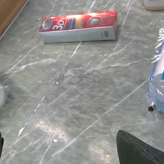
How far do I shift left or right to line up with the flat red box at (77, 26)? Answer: Estimate: 3.2 cm to the right.
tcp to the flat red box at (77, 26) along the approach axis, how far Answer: Approx. 38.8 cm.
